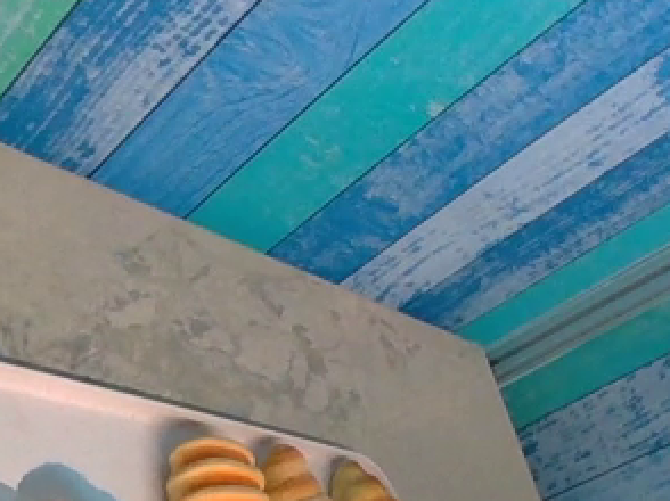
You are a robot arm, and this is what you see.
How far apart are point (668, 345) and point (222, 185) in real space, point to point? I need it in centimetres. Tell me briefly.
Around 49.7 cm.
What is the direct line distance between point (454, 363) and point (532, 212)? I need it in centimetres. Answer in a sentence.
It comes to 17.6 cm.
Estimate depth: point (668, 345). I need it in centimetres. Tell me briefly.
Around 93.2 cm.
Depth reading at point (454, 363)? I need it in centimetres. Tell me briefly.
Maybe 91.5 cm.
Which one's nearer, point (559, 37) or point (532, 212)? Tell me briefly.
Point (559, 37).
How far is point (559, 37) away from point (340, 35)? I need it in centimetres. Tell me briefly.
16.6 cm or so.
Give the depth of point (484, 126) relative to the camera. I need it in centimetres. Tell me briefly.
Around 72.6 cm.
